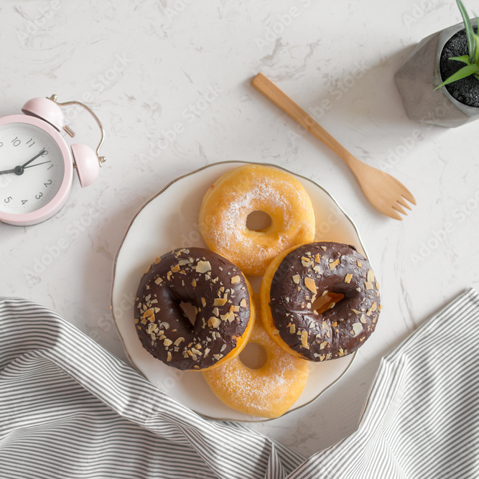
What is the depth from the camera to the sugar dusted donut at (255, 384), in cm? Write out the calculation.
Edge pixels: (224, 363), (285, 412)
Real span parallel to the image plane ≈ 5.9 cm
Apparent span = √((285 − 224)² + (412 − 363)²) = 78 px
Focal length ≈ 920 px
Distance = focal length × real span ÷ apparent span = 920 × 5.9 ÷ 78 = 69.6 cm
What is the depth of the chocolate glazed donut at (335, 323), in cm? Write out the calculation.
Edge pixels: (260, 298), (379, 298)
Real span parallel to the image plane ≈ 8.8 cm
Apparent span = 379 − 260 = 119 px
Distance = focal length × real span ÷ apparent span = 920 × 8.8 ÷ 119 = 68.0 cm
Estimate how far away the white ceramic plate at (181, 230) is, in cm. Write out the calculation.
Edge pixels: (243, 161), (243, 422)
Real span parallel to the image plane ≈ 20.2 cm
Apparent span = 422 − 161 = 261 px
Distance = focal length × real span ÷ apparent span = 920 × 20.2 ÷ 261 = 71.2 cm
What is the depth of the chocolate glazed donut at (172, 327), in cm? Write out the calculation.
Edge pixels: (192, 247), (192, 370)
Real span parallel to the image plane ≈ 9.0 cm
Apparent span = 370 − 247 = 123 px
Distance = focal length × real span ÷ apparent span = 920 × 9.0 ÷ 123 = 67.3 cm
